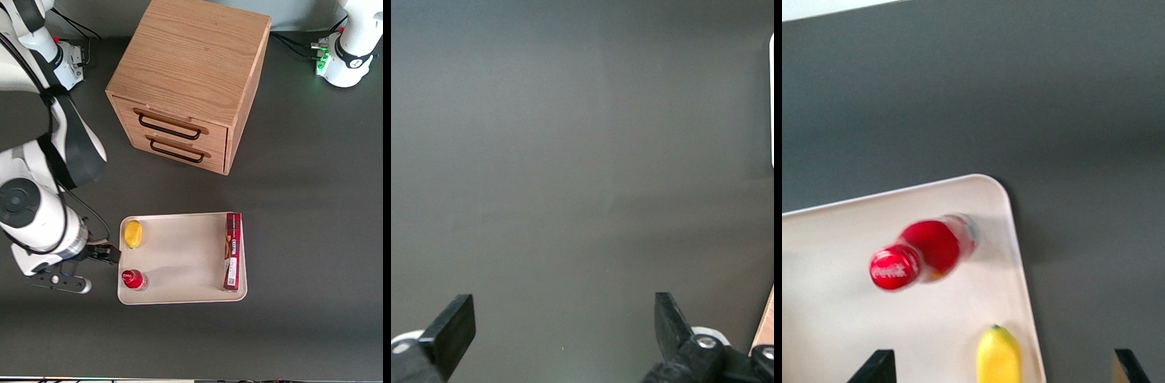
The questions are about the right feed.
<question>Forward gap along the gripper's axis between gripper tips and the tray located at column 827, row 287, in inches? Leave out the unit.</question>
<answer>9.5</answer>
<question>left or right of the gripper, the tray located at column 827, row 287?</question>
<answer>left</answer>
